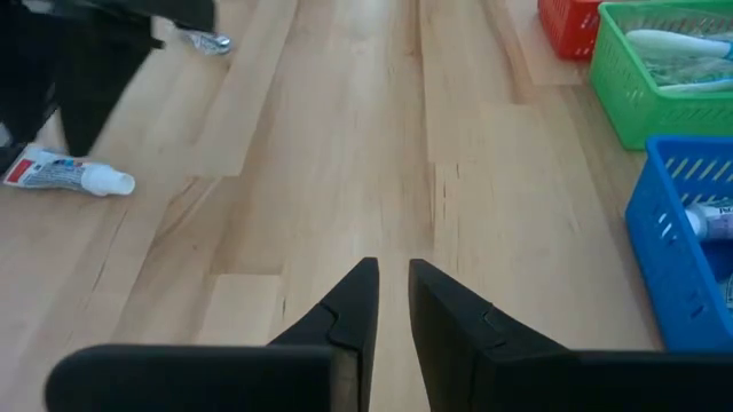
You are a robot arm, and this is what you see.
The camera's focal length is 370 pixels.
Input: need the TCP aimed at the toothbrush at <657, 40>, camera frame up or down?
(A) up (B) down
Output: (A)
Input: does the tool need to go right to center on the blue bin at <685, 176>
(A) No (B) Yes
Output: (B)
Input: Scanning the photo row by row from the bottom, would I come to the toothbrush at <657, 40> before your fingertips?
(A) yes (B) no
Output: (B)
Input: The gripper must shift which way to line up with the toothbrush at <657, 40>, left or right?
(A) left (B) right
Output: (B)
